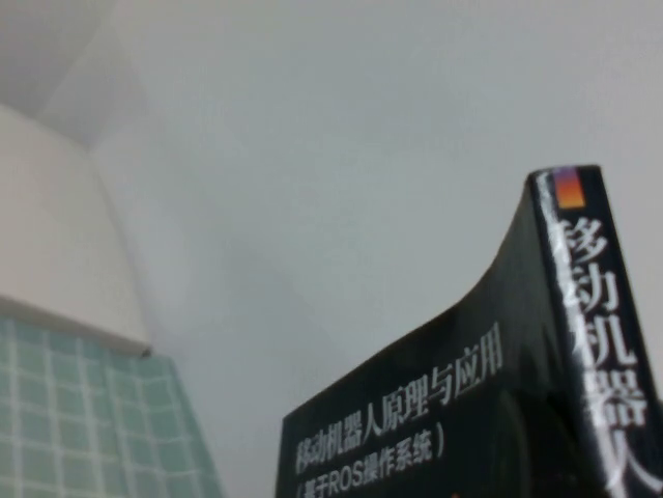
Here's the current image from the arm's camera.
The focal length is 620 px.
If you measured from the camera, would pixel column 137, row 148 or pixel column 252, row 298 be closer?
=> pixel column 252, row 298
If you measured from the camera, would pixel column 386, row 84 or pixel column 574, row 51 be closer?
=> pixel column 574, row 51
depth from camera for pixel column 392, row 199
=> ~56.5 cm
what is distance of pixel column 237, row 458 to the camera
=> ~64.1 cm
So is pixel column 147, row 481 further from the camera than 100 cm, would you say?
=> no
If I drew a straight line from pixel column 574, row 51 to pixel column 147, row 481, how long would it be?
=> ~54.9 cm
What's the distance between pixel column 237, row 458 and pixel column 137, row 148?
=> ~44.1 cm
